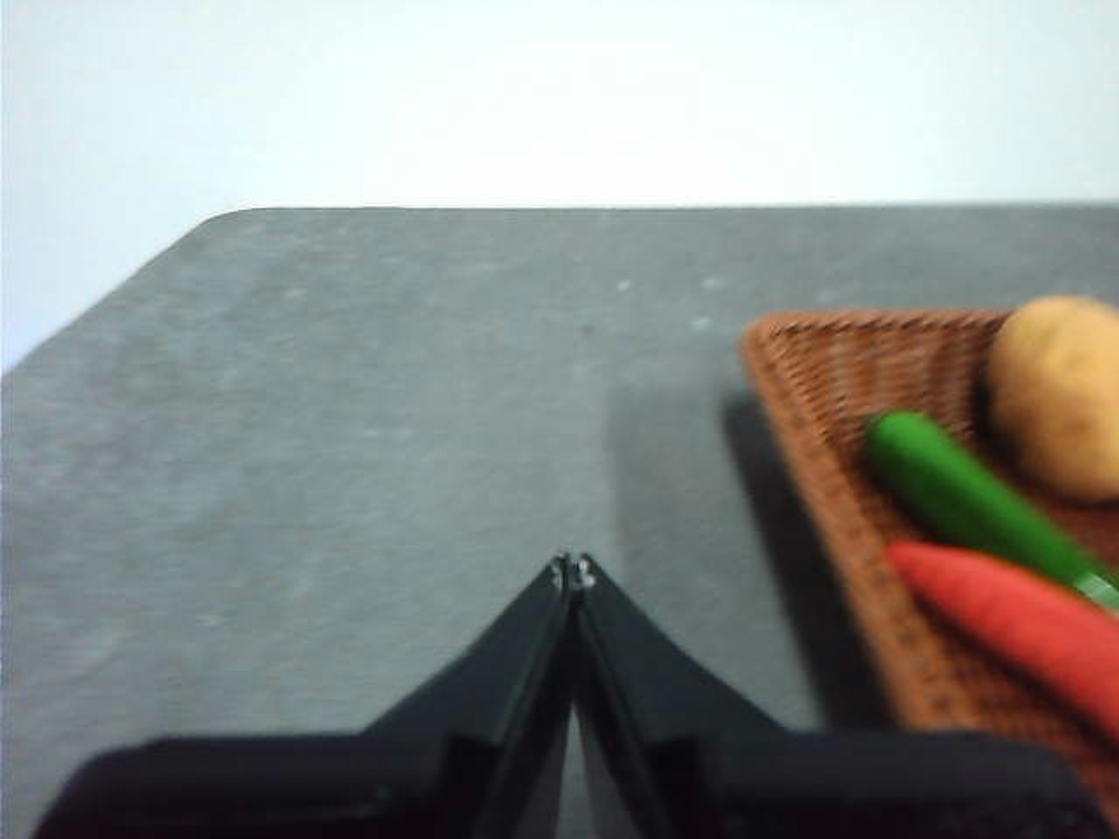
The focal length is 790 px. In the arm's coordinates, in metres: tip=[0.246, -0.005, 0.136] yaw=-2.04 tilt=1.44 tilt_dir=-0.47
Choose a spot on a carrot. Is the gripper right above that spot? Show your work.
Carrot: at (1051, 633)
Going straight down, the gripper lands: below the image
Offset right in the image ~ 0.153 m
Offset up in the image ~ 0.096 m
Image right, in the arm's axes = (cos(yaw), sin(yaw)) = (cos(-2.04), sin(-2.04)) = (-0.452, -0.892)
Image up, in the arm's axes = (-sin(yaw), cos(yaw)) = (0.892, -0.452)
Move = offset right * image right + offset up * image up = 0.153 * (-0.452, -0.892) + 0.096 * (0.892, -0.452) = (0.016, -0.180) m
Goal = tip + move = (0.246, -0.005) + (0.016, -0.180) = (0.262, -0.185) m
Distance to move = sqrt(0.016**2 + (-0.180)**2) = 0.181 m
Lined up (within 0.02 m)? 0.181 >= 0.02, so no
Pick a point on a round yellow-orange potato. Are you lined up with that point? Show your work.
Round yellow-orange potato: at (1055, 350)
Going straight down, the gripper lands: below the image
Offset right in the image ~ 0.201 m
Offset up in the image ~ 0.212 m
Image right, in the arm's axes = (cos(yaw), sin(yaw)) = (cos(-2.04), sin(-2.04)) = (-0.452, -0.892)
Image up, in the arm's axes = (-sin(yaw), cos(yaw)) = (0.892, -0.452)
Move = offset right * image right + offset up * image up = 0.201 * (-0.452, -0.892) + 0.212 * (0.892, -0.452) = (0.098, -0.275) m
Goal = tip + move = (0.246, -0.005) + (0.098, -0.275) = (0.344, -0.280) m
Distance to move = sqrt(0.098**2 + (-0.275)**2) = 0.292 m
Lined up (within 0.02 m)? 0.292 >= 0.02, so no
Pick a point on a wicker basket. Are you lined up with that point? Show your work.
Wicker basket: at (829, 367)
Going straight down, the gripper lands: below the image
Offset right in the image ~ 0.126 m
Offset up in the image ~ 0.254 m
Image right, in the arm's axes = (cos(yaw), sin(yaw)) = (cos(-2.04), sin(-2.04)) = (-0.452, -0.892)
Image up, in the arm's axes = (-sin(yaw), cos(yaw)) = (0.892, -0.452)
Move = offset right * image right + offset up * image up = 0.126 * (-0.452, -0.892) + 0.254 * (0.892, -0.452) = (0.170, -0.227) m
Goal = tip + move = (0.246, -0.005) + (0.170, -0.227) = (0.416, -0.232) m
Distance to move = sqrt(0.170**2 + (-0.227)**2) = 0.284 m
Lined up (within 0.02 m)? 0.284 >= 0.02, so no
